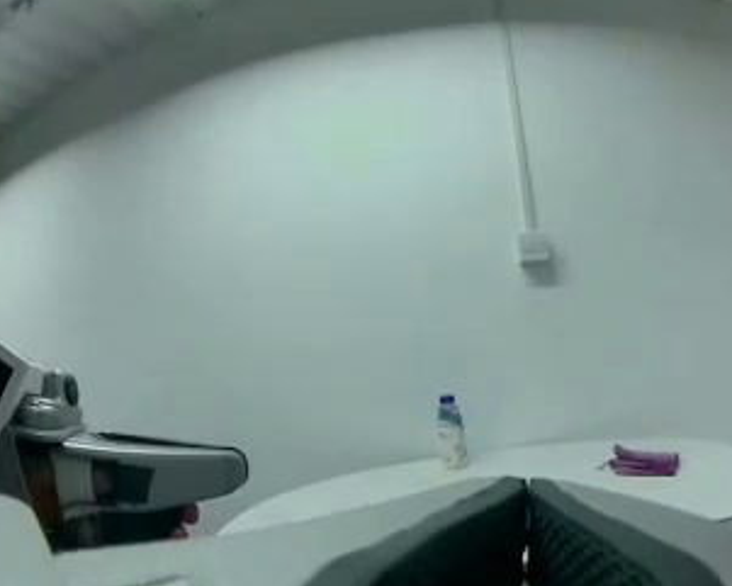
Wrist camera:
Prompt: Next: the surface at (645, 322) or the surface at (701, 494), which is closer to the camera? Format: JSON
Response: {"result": "surface at (701, 494)"}

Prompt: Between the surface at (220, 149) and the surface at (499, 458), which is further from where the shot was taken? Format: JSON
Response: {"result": "surface at (220, 149)"}

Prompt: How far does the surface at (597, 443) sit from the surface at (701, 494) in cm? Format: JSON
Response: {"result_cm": 39.1}

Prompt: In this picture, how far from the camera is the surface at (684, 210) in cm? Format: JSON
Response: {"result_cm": 80.8}

